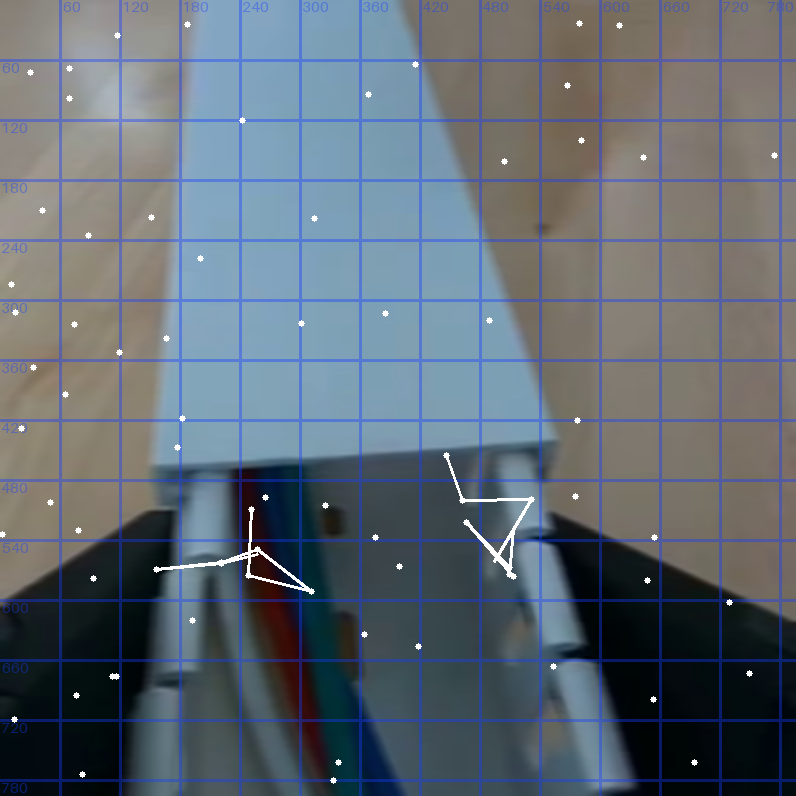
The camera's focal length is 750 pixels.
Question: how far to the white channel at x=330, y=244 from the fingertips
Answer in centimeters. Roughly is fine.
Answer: approx. 5 centimeters

